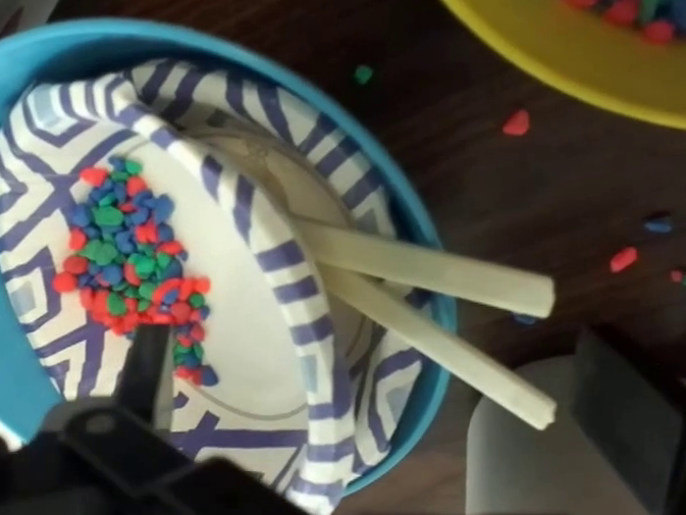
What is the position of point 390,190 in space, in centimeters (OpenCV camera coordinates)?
(1.2, -1.7, 19.5)

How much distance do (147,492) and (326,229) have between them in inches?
4.69

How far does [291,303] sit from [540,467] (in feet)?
0.372

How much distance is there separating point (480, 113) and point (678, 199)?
2.59 inches

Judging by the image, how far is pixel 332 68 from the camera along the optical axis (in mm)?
239

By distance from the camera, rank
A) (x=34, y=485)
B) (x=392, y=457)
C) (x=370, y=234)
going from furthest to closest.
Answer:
(x=392, y=457)
(x=370, y=234)
(x=34, y=485)

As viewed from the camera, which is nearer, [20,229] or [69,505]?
[69,505]

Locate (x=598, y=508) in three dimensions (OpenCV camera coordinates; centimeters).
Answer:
(7.1, 7.1, 22.2)

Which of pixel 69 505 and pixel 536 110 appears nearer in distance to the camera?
pixel 69 505

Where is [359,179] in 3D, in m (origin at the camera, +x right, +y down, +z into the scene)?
(0.004, -0.021, 0.202)

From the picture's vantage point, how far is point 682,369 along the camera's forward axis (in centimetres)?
28.2

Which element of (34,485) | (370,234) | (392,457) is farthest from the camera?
(392,457)

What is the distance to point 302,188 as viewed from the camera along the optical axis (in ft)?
0.693

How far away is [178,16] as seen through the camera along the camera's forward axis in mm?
236

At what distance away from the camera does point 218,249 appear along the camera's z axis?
23.6cm

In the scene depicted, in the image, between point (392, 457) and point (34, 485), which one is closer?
point (34, 485)

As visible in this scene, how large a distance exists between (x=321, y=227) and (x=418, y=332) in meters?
0.038

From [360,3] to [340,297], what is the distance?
89 millimetres

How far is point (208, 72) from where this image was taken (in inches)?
8.04

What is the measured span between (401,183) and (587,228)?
0.098m

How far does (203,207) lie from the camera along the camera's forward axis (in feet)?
0.764

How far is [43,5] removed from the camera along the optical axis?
0.228 metres

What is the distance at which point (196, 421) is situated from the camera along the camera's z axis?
26.4 cm
